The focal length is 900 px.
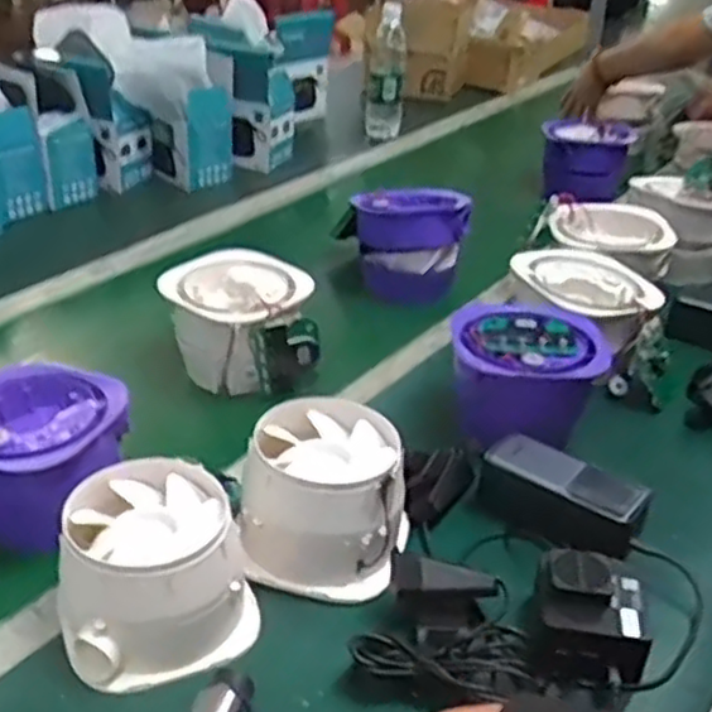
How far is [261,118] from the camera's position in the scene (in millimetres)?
1453

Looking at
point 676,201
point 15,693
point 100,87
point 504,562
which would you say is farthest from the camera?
point 100,87

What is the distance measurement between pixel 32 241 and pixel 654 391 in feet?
2.78

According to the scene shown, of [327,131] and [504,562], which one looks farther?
[327,131]

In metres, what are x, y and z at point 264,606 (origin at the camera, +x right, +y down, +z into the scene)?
(-0.068, 0.185, 0.652)

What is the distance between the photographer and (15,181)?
47.90 inches

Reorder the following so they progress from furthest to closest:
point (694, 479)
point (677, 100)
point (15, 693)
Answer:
point (677, 100) → point (694, 479) → point (15, 693)

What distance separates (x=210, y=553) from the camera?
1.905 ft

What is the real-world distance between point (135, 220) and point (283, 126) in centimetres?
30.0

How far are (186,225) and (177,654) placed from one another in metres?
0.84

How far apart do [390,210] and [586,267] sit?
9.68 inches

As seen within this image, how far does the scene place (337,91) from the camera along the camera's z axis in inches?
68.04

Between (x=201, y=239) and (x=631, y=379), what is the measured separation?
2.249ft

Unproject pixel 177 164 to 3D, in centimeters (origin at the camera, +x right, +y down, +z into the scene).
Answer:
(-27.2, -29.0, 137.1)

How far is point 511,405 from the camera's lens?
807 mm

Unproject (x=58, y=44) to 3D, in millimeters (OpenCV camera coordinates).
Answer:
(-428, -447, 1296)

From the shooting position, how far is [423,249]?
109.9 centimetres

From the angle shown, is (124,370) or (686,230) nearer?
(686,230)

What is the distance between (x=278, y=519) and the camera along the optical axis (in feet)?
2.12

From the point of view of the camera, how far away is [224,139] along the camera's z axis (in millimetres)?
1392

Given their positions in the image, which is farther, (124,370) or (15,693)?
(124,370)

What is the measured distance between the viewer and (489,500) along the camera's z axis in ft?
2.54

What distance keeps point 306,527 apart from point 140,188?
0.85 metres
